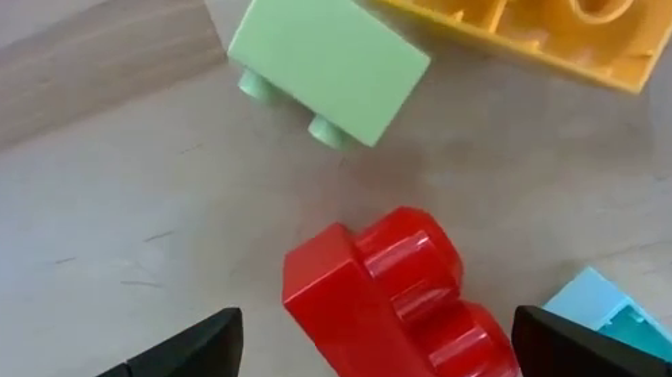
In a mirror-image copy of this picture, where would the yellow block at [553, 31] be relative to the pale green block at [326, 61]: left or right?
A: right
B: left
=> B
If a cover slid in from the right edge of the image, would the pale green block at [326, 61] be hidden after or before the yellow block at [553, 31]?
A: before
B: after
=> B
